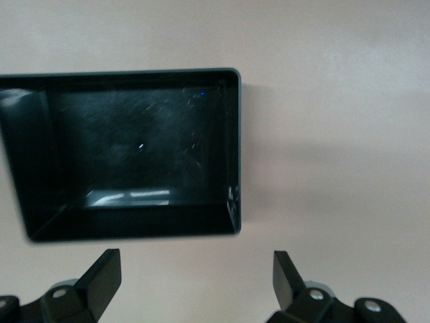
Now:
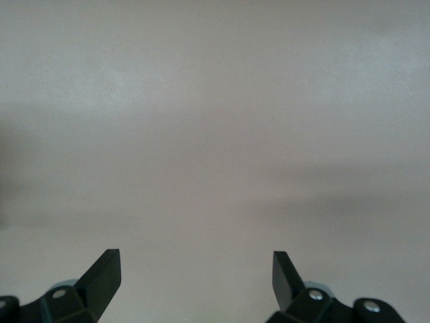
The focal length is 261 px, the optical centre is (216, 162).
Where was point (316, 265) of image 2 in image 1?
[257, 289]
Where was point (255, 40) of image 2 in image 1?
[222, 25]
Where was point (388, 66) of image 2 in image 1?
[373, 84]
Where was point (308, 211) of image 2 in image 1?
[256, 233]
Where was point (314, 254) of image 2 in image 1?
[256, 278]
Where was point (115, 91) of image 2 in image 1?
[37, 61]
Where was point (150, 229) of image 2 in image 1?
hidden
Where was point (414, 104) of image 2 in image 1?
[392, 133]
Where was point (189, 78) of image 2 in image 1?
[134, 60]
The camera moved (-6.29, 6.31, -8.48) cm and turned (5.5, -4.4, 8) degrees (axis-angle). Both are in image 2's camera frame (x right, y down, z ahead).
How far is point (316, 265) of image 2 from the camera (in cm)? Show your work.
Match in image 1: (257, 289)
Lens distortion: small
Without the rotation = (257, 289) rotated by (-5.5, 4.4, -8) degrees = (301, 315)
Disparity in y = 315 - 265 = 50 px
Pixels from centre = 315 - 162 = 153 px
Depth = (focal length × move down - pixels from centre × move ahead) / disparity = (261 × 6.31 - 153 × (-8.48)) / 50 = (1646.91 - (-1297.44)) / 50 = 2944.35 / 50 = 58.9 cm
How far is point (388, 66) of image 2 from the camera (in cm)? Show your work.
Match in image 1: (373, 84)
Lens distortion: small
Without the rotation = (373, 84) rotated by (-5.5, 4.4, -8) degrees = (385, 85)
Disparity in y = 85 - 66 = 19 px
Pixels from centre = 85 - 162 = -77 px
Depth = (focal length × move down - pixels from centre × move ahead) / disparity = (261 × 6.31 - (-77) × (-8.48)) / 19 = (1646.91 - 652.96) / 19 = 993.95 / 19 = 52.3 cm
